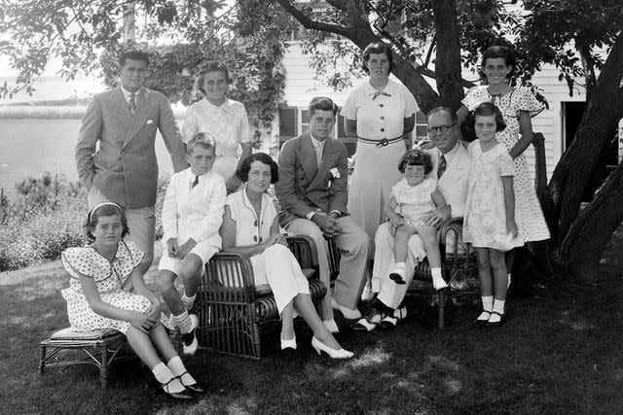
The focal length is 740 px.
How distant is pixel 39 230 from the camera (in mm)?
10117

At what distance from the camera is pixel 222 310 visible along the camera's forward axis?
4746mm

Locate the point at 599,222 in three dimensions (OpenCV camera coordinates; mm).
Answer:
(2420, 123, 6258)

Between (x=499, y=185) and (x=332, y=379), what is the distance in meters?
1.90

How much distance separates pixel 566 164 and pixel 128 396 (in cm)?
425

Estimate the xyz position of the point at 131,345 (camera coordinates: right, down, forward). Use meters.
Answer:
(-0.99, 0.76, 4.10)

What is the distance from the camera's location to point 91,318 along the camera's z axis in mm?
4293

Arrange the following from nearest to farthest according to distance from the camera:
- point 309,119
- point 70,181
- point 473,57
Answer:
point 309,119, point 473,57, point 70,181

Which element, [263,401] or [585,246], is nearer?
[263,401]

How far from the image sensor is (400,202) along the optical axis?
547 cm

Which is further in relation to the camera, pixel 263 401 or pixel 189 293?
pixel 189 293

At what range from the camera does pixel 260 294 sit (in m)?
4.73

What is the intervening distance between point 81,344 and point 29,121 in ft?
50.1

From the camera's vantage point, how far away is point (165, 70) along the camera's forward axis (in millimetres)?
12492

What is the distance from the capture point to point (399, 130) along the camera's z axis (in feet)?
19.3

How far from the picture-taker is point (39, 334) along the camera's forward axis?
18.1 feet

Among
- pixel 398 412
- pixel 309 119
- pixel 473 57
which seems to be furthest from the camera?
pixel 473 57

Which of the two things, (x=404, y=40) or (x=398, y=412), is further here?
(x=404, y=40)

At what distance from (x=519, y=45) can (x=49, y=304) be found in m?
5.15

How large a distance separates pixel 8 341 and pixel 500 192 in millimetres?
3657

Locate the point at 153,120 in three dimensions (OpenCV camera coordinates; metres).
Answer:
(-1.10, -0.61, 5.18)

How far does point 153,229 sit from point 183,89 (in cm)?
858

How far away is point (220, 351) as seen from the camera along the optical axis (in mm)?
4824
